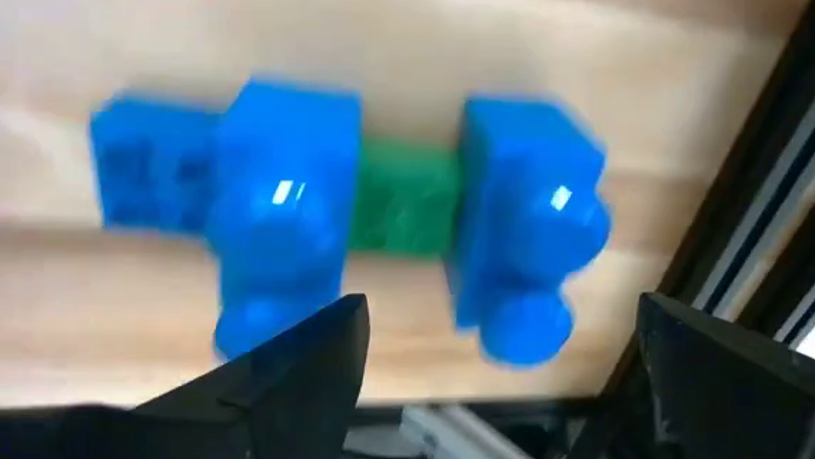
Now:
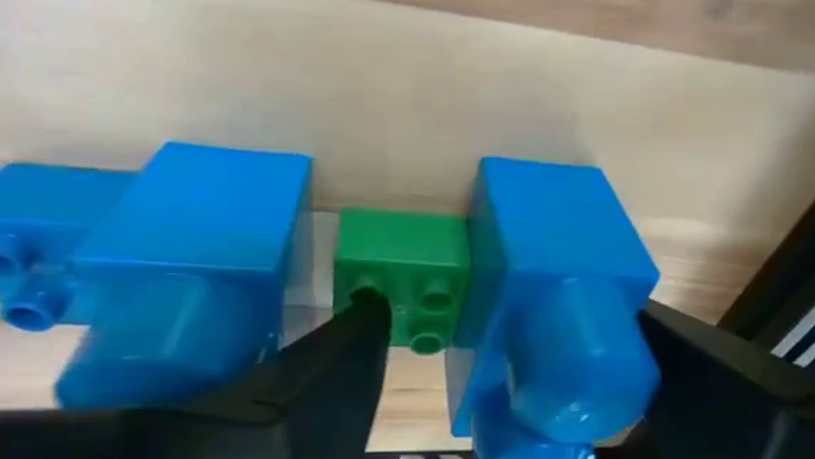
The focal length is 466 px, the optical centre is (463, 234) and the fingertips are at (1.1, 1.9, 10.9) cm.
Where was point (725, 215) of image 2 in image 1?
[669, 154]
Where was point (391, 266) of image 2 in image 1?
[402, 180]
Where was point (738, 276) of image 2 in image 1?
[685, 208]
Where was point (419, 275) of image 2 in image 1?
[422, 185]
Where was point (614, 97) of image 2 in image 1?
[573, 48]
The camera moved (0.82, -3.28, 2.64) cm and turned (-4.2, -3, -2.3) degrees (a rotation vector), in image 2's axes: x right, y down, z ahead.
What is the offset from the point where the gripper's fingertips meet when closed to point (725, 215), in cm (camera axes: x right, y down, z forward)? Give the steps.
Same point in image 1: (669, 154)
Lens distortion: small
Corrected for the turn = (669, 154) rotated by (4.2, 3, 2.3) degrees = (706, 125)
Shift in y = 125 - 215 = -90 px
Pixels from centre = 125 - 234 = -109 px
Depth = (focal length · move down - pixels from centre · move ahead) / shift = (466 · (-3.28) - (-109) · 2.64) / (-90) = (-1528.48 - (-287.76)) / (-90) = -1240.72 / (-90) = 13.8 cm
Right of the camera = (x - centre x) · depth / focal length = (725 - 463) · 13.8 / 466 = 7.8 cm
Down from the camera = (y - centre y) · depth / focal length = (215 - 234) · 13.8 / 466 = -0.6 cm
Offset = (right, down, depth) - fingertips = (7.8, -0.6, 13.8) - (1.1, 1.9, 10.9) = (6.7, -2.5, 2.9) cm
Between the fingers? no
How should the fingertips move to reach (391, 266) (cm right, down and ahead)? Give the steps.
Same point in image 1: (402, 180)
Lens distortion: small
Corrected for the turn = (402, 180) rotated by (4.2, 3, 2.3) degrees = (429, 143)
Shift in y = 143 - 266 = -123 px
Pixels from centre = 143 - 234 = -91 px
Depth = (focal length · move down - pixels from centre · move ahead) / shift = (466 · (-3.28) - (-91) · 2.64) / (-123) = (-1528.48 - (-240.24)) / (-123) = -1288.24 / (-123) = 10.5 cm
Right of the camera = (x - centre x) · depth / focal length = (391 - 463) · 10.5 / 466 = -1.6 cm
Down from the camera = (y - centre y) · depth / focal length = (266 - 234) · 10.5 / 466 = 0.7 cm
Offset = (right, down, depth) - fingertips = (-1.6, 0.7, 10.5) - (1.1, 1.9, 10.9) = (-2.7, -1.2, -0.4) cm
Between the fingers? maybe
